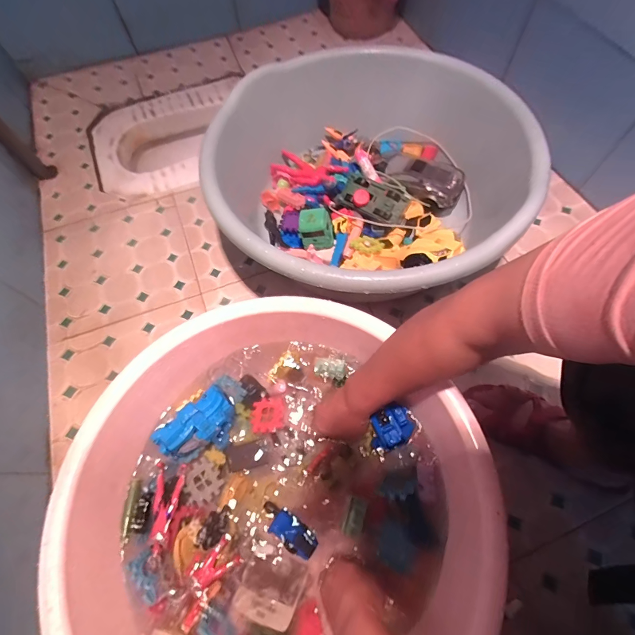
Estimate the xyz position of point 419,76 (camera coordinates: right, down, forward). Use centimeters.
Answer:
(22.1, -52.2, 74.9)

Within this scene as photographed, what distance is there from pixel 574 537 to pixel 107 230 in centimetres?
103.5

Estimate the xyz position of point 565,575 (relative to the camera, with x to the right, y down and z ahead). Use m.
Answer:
(0.345, 0.360, 0.481)

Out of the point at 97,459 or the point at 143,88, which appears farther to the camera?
the point at 143,88

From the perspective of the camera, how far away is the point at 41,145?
92.0 cm

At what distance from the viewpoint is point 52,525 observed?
374 millimetres

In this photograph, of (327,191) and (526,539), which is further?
(327,191)

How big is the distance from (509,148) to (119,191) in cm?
96.0

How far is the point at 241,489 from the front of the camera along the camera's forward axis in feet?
1.647

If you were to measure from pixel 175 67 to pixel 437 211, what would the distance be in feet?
3.040

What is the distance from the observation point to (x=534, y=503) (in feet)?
1.718

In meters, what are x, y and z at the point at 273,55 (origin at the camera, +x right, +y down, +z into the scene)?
(-0.139, -0.828, 1.092)

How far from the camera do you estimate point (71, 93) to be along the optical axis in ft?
3.308

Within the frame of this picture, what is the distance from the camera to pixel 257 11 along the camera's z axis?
1.235m

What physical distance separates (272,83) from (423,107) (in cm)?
36.5

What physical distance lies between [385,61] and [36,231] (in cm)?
87.2

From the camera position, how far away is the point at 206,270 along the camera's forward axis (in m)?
0.727

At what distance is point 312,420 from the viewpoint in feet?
1.659

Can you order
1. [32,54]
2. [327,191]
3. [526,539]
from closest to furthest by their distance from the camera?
[526,539], [327,191], [32,54]

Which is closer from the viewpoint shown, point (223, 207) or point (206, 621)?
point (206, 621)

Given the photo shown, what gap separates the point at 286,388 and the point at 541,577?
0.440m

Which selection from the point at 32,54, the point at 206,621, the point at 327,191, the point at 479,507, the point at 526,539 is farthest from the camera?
the point at 32,54

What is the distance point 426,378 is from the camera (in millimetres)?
365
